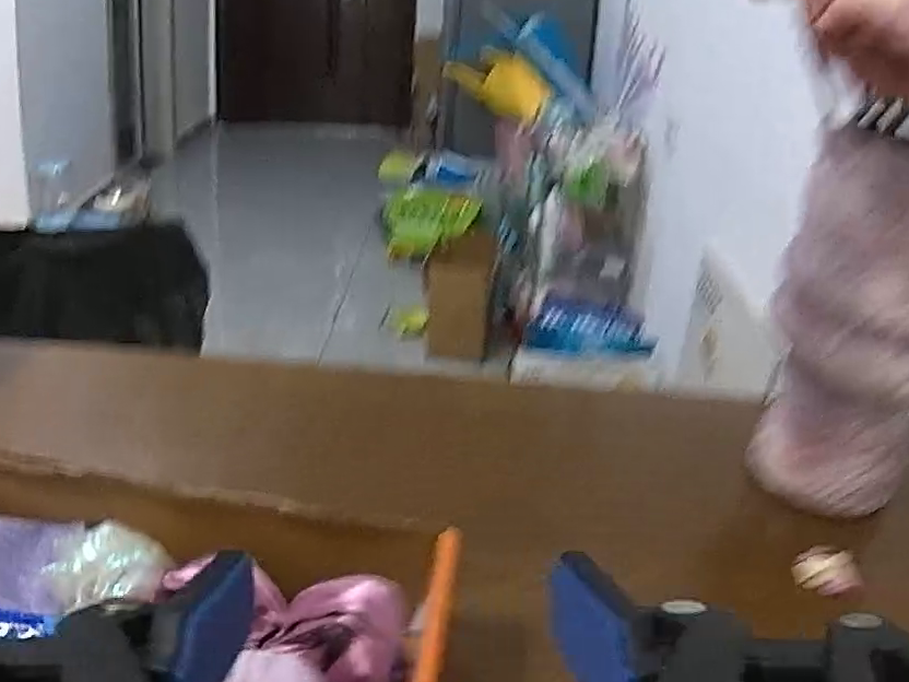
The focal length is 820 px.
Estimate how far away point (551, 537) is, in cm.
45.8
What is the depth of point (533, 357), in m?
1.70
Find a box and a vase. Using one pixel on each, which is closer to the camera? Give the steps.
Box: at (460, 271), depth ≈ 214.0 cm
Vase: at (873, 305), depth ≈ 40.4 cm
Depths: 40.4 < 214.0
Closer: vase
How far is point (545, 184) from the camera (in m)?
2.07
